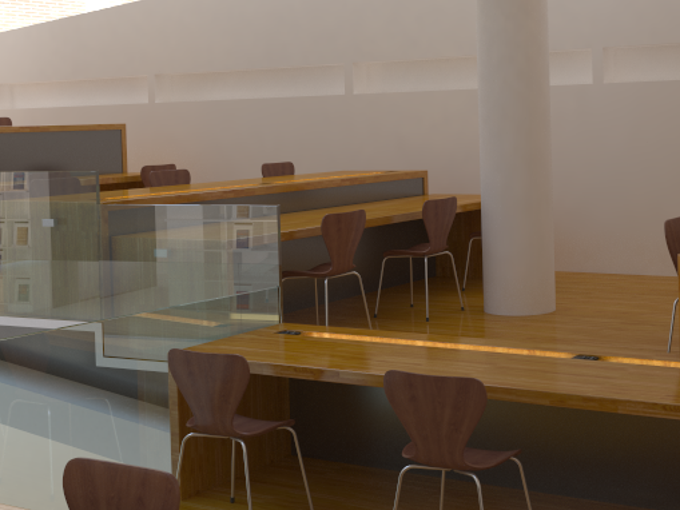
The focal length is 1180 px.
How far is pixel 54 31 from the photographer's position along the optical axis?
11.6 meters

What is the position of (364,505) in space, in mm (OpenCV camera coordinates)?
(101, 990, 4816)

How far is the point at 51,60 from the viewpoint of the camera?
11.6 metres

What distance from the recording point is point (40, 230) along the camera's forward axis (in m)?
6.30

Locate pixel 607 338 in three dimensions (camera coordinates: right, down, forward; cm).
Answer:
(137, 43, 606)

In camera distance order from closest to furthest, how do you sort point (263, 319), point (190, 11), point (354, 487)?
point (354, 487) < point (263, 319) < point (190, 11)

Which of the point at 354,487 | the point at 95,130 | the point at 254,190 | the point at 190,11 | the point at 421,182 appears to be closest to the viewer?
the point at 354,487

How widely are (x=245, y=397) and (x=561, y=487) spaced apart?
143cm

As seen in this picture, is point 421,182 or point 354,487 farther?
point 421,182

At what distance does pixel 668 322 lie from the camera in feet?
21.1

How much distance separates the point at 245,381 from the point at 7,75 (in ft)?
27.9

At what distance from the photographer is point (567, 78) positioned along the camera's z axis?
28.7 feet

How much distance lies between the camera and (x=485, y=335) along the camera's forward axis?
20.6 ft

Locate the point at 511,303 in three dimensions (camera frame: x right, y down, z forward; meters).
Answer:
(0.99, 0.28, 6.88)

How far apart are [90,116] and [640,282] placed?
5.78m

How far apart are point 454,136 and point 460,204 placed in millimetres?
1685

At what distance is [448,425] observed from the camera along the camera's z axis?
3.89 m

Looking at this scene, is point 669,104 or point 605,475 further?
point 669,104

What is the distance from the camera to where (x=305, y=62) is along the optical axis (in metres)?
9.89

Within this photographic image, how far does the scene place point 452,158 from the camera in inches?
361

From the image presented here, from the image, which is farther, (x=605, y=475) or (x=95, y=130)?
(x=95, y=130)

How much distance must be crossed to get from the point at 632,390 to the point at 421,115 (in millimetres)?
5595

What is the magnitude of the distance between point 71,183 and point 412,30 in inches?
154
